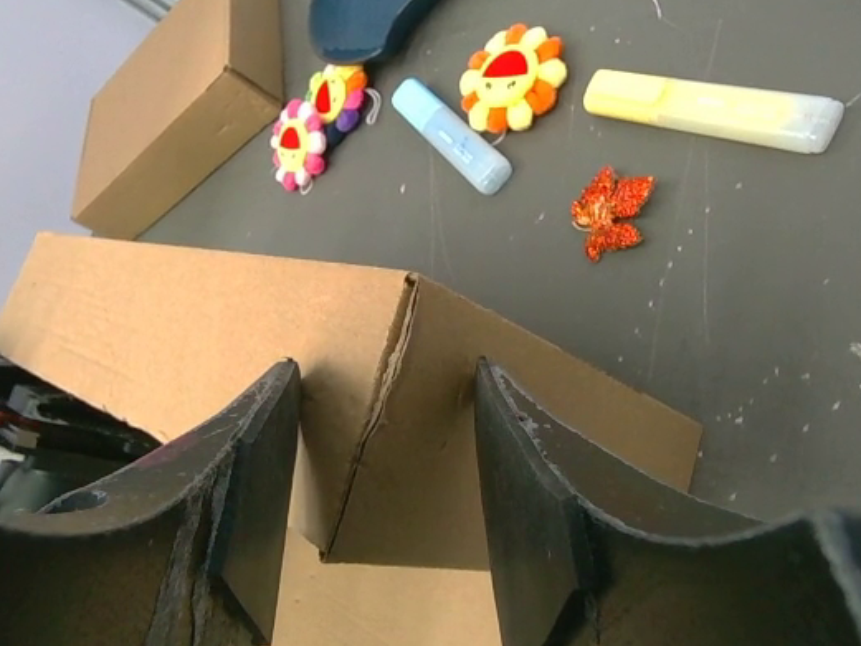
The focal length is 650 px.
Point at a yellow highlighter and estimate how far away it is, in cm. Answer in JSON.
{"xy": [787, 121], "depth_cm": 26.2}
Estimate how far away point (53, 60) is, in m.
0.785
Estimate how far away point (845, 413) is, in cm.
22.8
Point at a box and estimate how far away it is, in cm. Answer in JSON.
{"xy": [199, 88], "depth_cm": 54.5}
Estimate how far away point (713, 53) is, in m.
0.308
